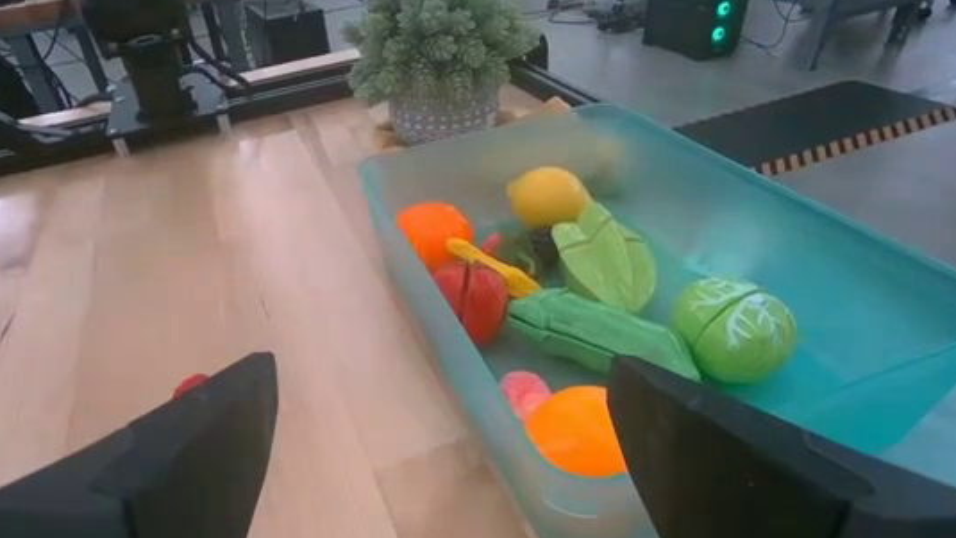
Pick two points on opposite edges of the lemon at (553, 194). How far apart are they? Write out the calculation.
Physical span: about 4.7 cm
Opposite edges: (512, 203), (585, 188)
Apparent span = sqrt((585 - 512)^2 + (203 - 188)^2) = 75 px
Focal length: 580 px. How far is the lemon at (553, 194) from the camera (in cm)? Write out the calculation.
Depth = focal length * physical span / apparent span = 580 * 4.7 / 75 = 36.3 cm
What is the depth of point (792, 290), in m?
0.30
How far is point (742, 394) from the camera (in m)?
0.27
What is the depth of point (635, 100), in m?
2.91
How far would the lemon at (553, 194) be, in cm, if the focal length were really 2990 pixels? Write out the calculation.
Depth = focal length * physical span / apparent span = 2990 * 4.7 / 75 = 187.4 cm
